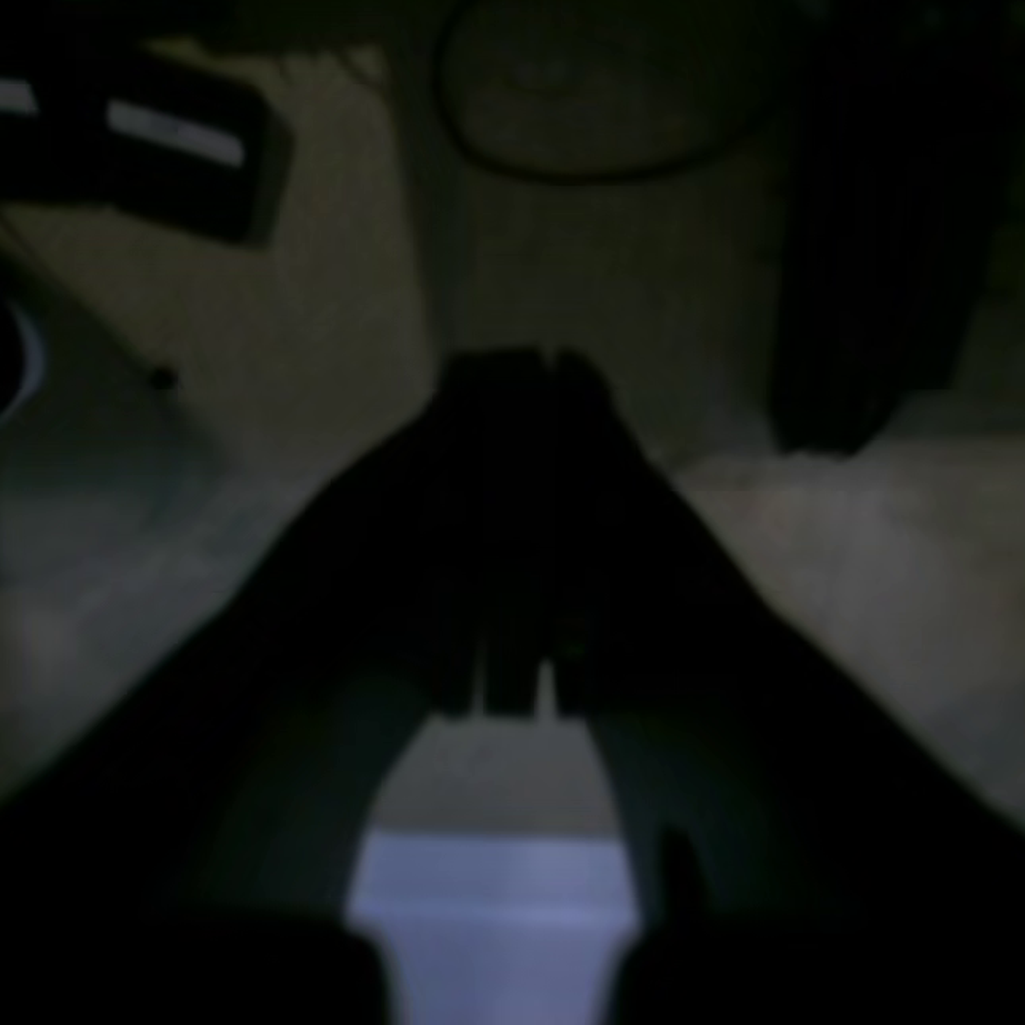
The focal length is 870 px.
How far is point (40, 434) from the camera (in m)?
0.815
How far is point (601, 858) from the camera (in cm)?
116.7
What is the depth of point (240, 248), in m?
0.686
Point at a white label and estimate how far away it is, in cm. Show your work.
Pixel: (146, 124)
Edge pixels: (108, 113), (245, 154)
Span in pixels = √((245 − 108)² + (154 − 113)²) = 143 px
Actual span ≈ 9.3 cm
Depth = focal length × actual span ÷ span in pixels = 870 × 9.3 ÷ 143 = 56.6 cm
